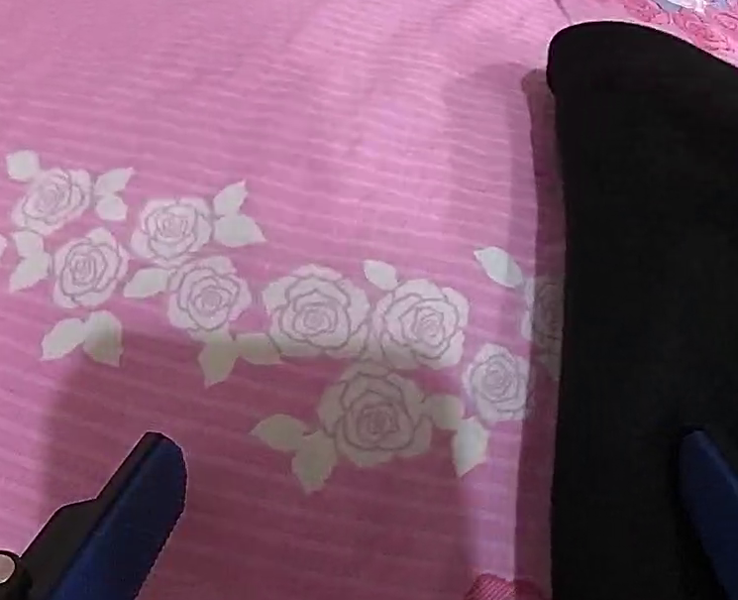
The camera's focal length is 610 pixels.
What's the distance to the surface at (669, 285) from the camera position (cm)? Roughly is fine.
Depth: 14 cm.
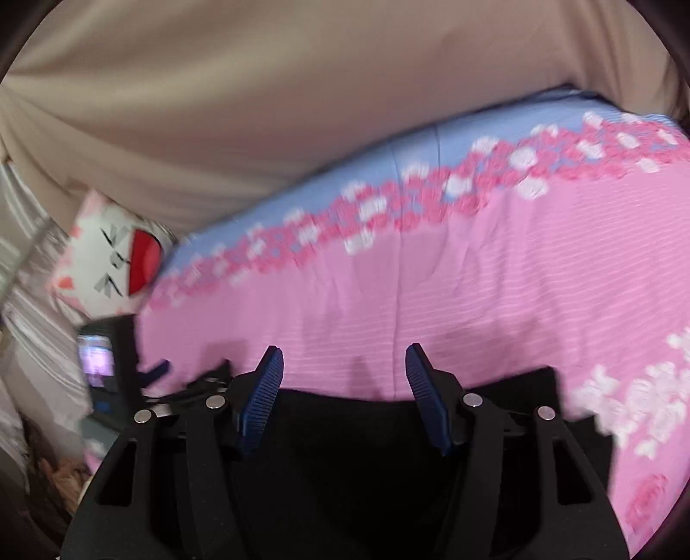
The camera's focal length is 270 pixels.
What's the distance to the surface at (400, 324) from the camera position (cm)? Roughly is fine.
Depth: 19 cm.
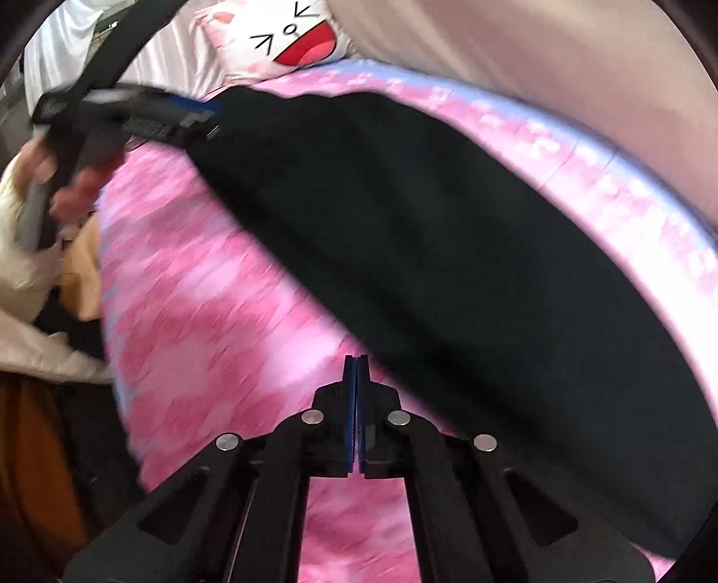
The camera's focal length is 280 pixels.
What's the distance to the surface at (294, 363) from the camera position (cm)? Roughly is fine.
Depth: 15 cm.
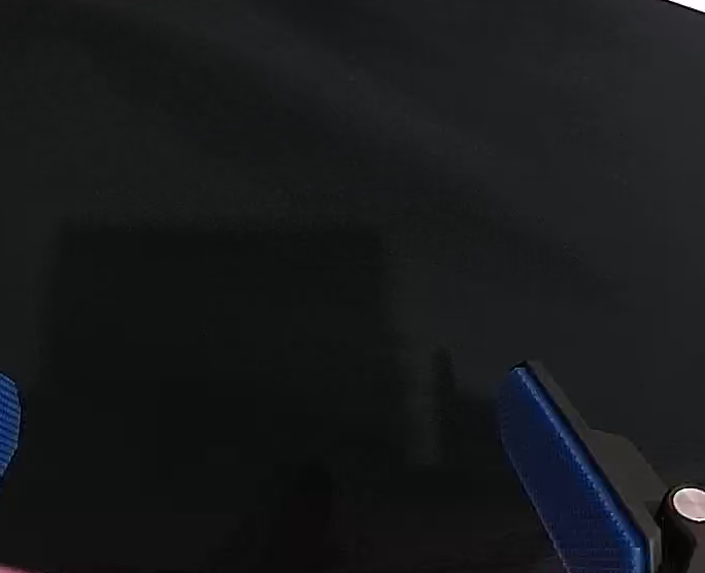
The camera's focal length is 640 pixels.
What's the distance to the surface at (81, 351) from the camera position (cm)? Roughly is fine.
Depth: 16 cm.
